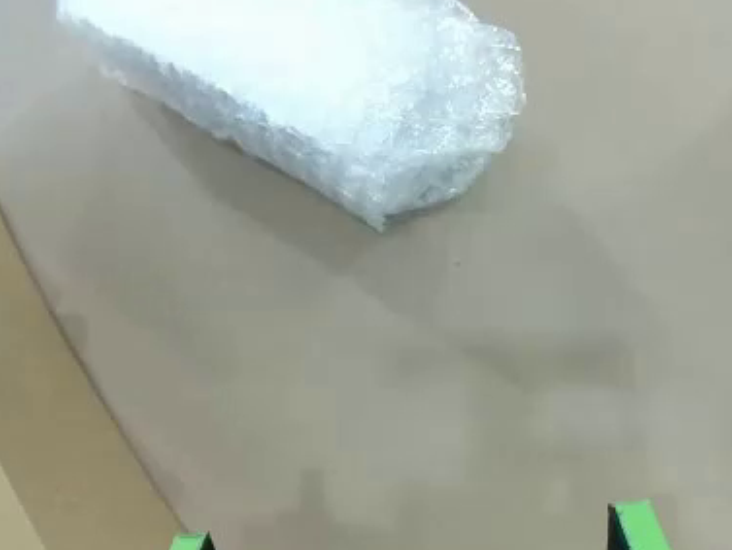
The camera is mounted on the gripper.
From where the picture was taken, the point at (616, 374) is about 234 mm away.
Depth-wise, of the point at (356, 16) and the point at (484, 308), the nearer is the point at (356, 16).
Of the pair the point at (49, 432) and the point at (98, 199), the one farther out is the point at (98, 199).
